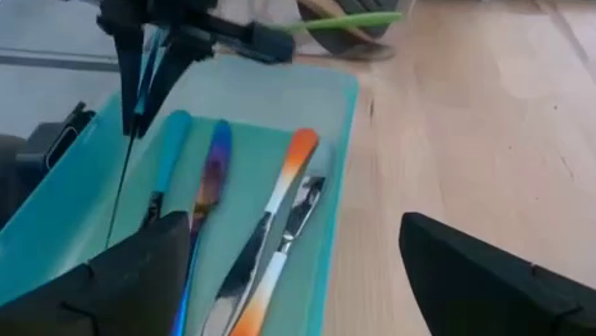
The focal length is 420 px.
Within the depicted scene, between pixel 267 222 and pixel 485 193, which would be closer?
pixel 267 222

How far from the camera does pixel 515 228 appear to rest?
1.085 feet

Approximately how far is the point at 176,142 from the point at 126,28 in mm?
135

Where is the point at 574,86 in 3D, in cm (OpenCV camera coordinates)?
(29.0, -8.6, 46.2)

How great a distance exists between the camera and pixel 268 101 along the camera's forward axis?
1.281ft

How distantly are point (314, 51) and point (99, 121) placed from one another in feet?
0.847

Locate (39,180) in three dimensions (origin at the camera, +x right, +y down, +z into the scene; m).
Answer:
(-0.187, 0.009, 0.282)

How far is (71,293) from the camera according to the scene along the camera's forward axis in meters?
0.061

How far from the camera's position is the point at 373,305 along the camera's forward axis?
0.280m

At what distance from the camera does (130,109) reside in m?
0.271

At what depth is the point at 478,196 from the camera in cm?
35.0

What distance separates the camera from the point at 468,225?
0.330 metres

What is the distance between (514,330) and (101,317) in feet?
0.210

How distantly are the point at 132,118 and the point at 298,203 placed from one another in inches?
5.51

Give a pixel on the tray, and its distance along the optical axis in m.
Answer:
(44, 213), 0.273 m

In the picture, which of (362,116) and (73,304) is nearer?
(73,304)

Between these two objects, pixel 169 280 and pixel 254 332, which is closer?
pixel 169 280

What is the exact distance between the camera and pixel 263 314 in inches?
10.53
